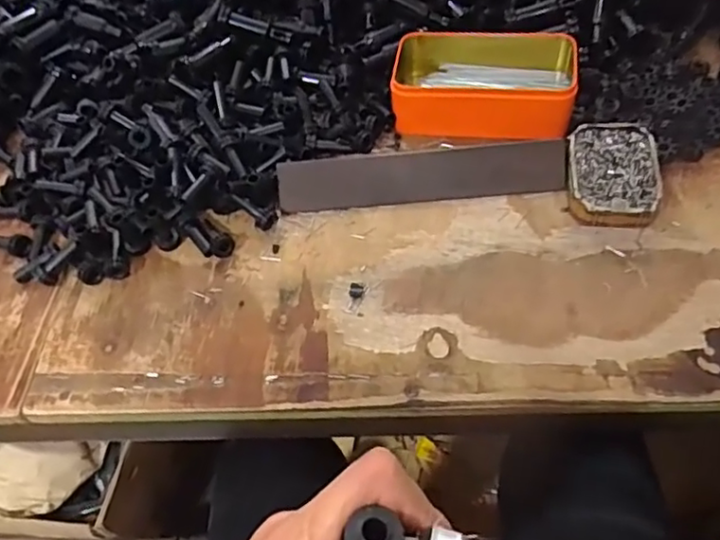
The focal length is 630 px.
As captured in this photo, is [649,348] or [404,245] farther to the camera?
[404,245]

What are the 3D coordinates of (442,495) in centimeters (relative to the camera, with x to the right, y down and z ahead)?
(13.9, 38.0, 105.8)

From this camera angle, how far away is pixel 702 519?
958mm

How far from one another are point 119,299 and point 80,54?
0.906 feet

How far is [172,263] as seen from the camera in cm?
47.6

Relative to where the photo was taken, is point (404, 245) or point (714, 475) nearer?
point (404, 245)

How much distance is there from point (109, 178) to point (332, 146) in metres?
0.187

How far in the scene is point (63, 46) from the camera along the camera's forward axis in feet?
1.920

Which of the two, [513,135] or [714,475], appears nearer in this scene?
[513,135]

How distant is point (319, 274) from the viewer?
456mm

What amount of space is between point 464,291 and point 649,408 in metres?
0.136

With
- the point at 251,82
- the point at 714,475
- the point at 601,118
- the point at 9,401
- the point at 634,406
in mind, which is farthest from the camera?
the point at 714,475

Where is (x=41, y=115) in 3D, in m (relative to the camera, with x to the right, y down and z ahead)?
(-0.283, -0.138, 0.559)

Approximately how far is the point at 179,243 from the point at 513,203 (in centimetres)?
25.7

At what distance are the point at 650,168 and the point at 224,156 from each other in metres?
0.322

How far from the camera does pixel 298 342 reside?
1.398ft

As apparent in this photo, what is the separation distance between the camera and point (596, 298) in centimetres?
42.4

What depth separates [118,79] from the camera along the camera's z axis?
0.541 metres

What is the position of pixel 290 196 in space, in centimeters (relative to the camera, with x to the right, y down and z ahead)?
(-5.4, -5.7, 48.9)

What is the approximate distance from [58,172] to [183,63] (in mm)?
138

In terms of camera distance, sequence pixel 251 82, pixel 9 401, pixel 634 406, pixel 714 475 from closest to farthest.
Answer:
pixel 634 406
pixel 9 401
pixel 251 82
pixel 714 475

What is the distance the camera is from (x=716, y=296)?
411mm

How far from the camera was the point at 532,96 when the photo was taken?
0.490m
